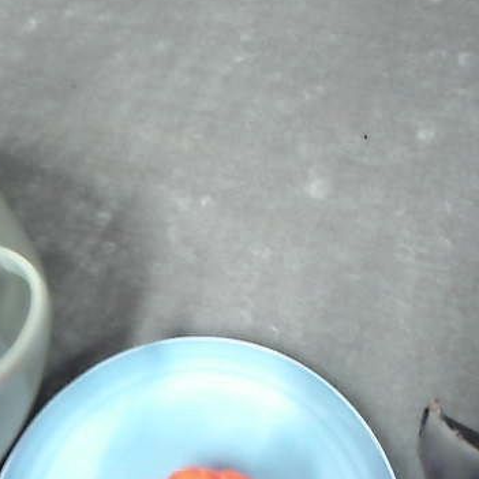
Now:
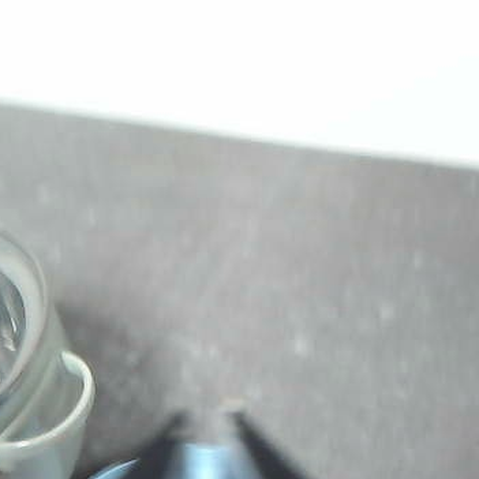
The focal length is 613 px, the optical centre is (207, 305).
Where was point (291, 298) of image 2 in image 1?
[301, 120]
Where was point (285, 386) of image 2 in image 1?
[300, 242]
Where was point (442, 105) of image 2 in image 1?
out of view
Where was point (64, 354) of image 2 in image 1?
out of view
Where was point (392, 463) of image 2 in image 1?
[436, 335]
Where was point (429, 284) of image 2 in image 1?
[478, 90]
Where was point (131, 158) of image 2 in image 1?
out of view
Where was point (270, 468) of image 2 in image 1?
on the gripper
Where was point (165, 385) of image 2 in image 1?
[149, 249]
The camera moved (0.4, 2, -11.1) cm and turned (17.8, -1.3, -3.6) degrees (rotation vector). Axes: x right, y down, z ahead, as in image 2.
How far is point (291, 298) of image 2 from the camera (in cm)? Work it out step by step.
Same point in image 1: (301, 120)
Lens distortion: small
Without the rotation = (301, 120) rotated by (-17.8, 1.3, 3.6) degrees = (316, 322)
Shift in x = 316 - 291 = 25 px
Pixels from centre = 316 - 207 = 109 px
Depth = (focal length · move right - pixels from centre · move ahead) / shift = (613 · 0.4 - 109 · (-11.1)) / 25 = (245.2 - (-1209.9)) / 25 = 1455.1 / 25 = 58.2 cm
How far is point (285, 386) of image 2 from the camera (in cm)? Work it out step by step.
Same point in image 1: (300, 242)
Lens distortion: small
Without the rotation = (300, 242) rotated by (-17.8, 1.3, 3.6) degrees = (314, 441)
Shift in y = 441 - 386 = 55 px
Pixels from centre = 441 - 305 = 136 px
Depth = (focal length · move down - pixels from centre · move ahead) / shift = (613 · 2 - 136 · (-11.1)) / 55 = (1226 - (-1509.6)) / 55 = 2735.6 / 55 = 49.7 cm
